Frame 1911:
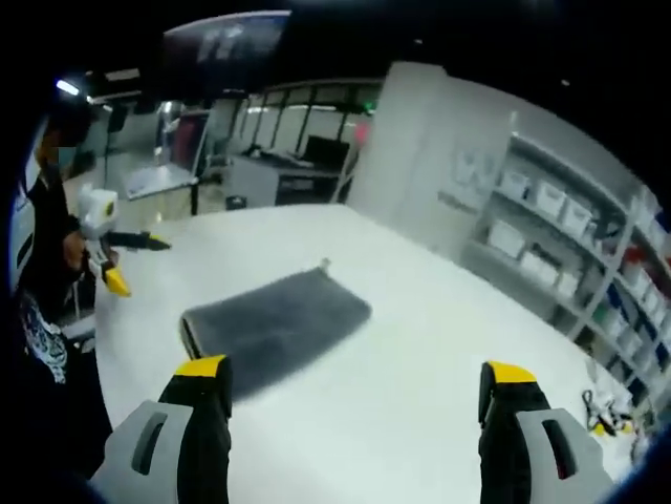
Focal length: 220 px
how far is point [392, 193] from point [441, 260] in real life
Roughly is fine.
approximately 2153 millimetres
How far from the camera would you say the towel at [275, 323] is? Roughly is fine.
approximately 350 millimetres
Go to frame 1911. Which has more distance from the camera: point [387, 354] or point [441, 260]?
point [441, 260]
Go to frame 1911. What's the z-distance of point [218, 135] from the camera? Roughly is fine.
approximately 3914 millimetres
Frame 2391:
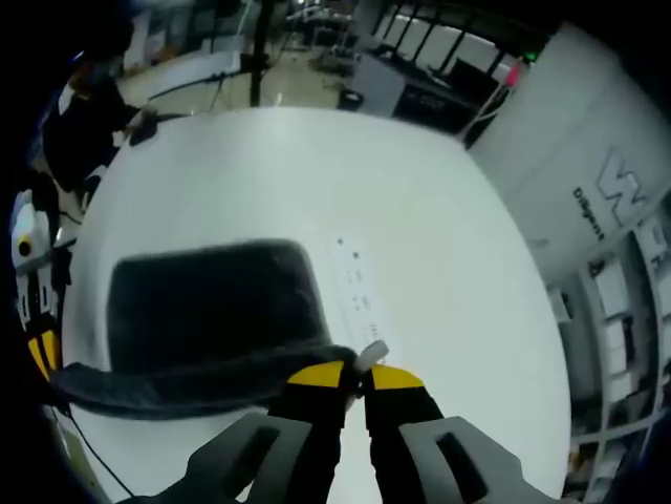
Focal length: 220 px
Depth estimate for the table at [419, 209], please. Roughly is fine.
approximately 445 millimetres
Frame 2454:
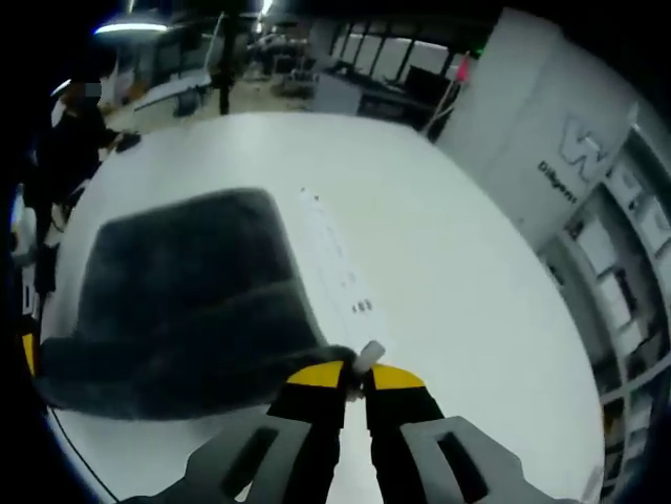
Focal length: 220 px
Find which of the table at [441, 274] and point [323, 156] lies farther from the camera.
point [323, 156]
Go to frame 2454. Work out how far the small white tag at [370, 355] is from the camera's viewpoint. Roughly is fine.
approximately 99 millimetres
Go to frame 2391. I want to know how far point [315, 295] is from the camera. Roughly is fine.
approximately 286 millimetres
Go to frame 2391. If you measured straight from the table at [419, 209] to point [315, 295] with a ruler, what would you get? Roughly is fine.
approximately 296 millimetres
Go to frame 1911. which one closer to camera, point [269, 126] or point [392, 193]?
point [392, 193]
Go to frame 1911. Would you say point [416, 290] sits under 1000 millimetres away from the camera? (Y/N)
Y
